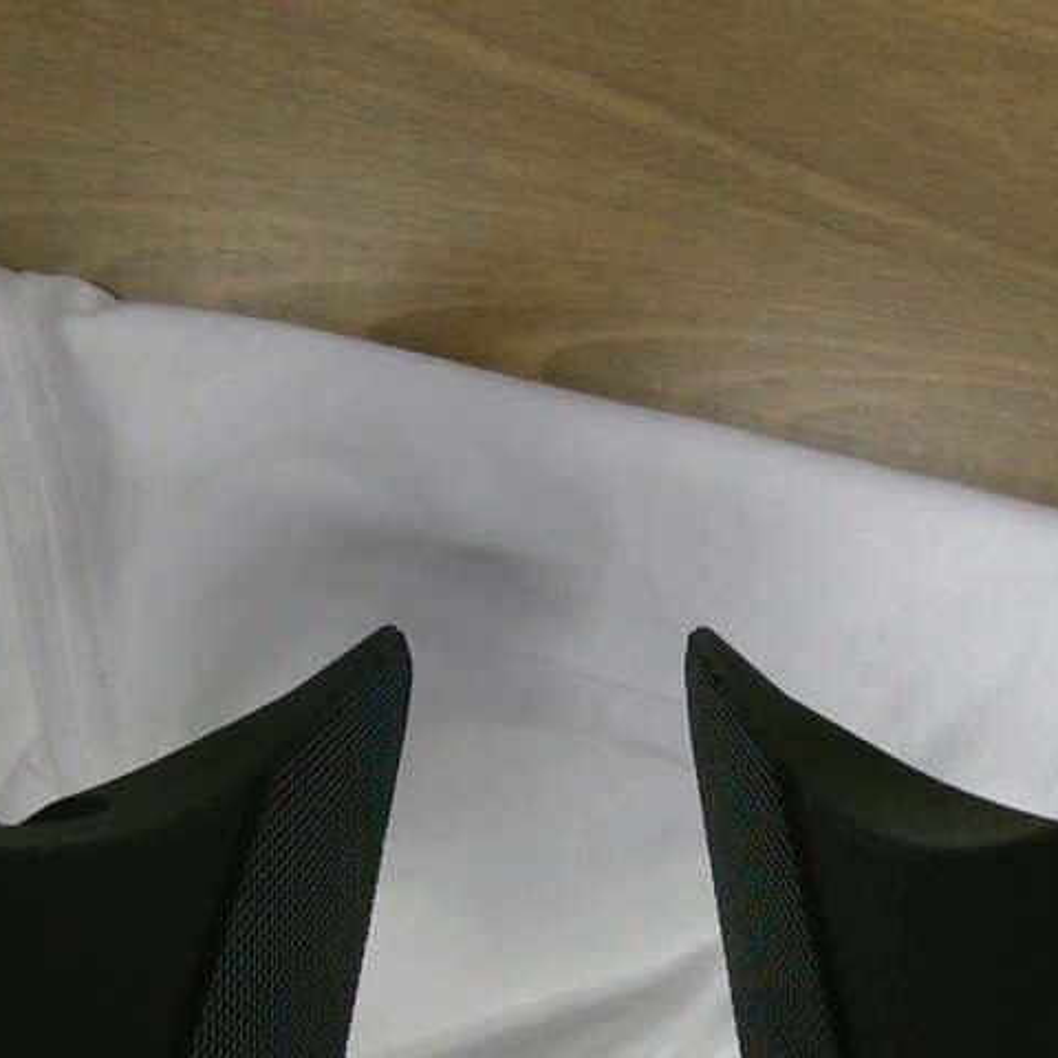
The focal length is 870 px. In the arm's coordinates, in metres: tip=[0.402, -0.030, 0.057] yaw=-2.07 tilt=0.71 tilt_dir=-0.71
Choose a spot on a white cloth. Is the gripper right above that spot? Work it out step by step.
White cloth: at (144, 512)
Where the gripper would land: (515, 592)
Error right in the picture ≈ -0.075 m
Error up in the picture ≈ 0.020 m
Picture right, in the arm's axes = (cos(yaw), sin(yaw)) = (cos(-2.07), sin(-2.07)) = (-0.479, -0.878)
Picture up, in the arm's axes = (-sin(yaw), cos(yaw)) = (0.878, -0.479)
Move = error right * picture right + error up * picture up = -0.075 * (-0.479, -0.878) + 0.020 * (0.878, -0.479) = (0.053, 0.056) m
Target = tip + move = (0.402, -0.030) + (0.053, 0.056) = (0.455, 0.026) m
Distance to move = sqrt(0.053^2 + 0.056^2) = 0.077 m
Lined up (within 0.02 m)? 0.077 >= 0.02, so no
